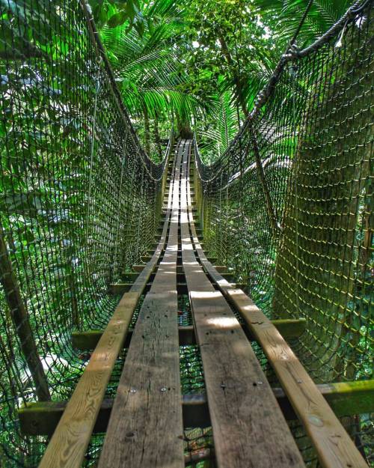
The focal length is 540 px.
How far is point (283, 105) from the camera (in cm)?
281.9
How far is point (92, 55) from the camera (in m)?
2.405
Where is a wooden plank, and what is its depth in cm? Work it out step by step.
Position in the image: (186, 335)
Edges: (72, 341), (303, 328)
Size in the image = sqrt((303 - 72)^2 + (341 - 328)^2) = 231 px
Real size ≈ 90.0 cm
Distance from the camera = focal length * real size / size in the image = 540 * 90.0 / 231 = 210.4 cm
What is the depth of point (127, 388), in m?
1.597
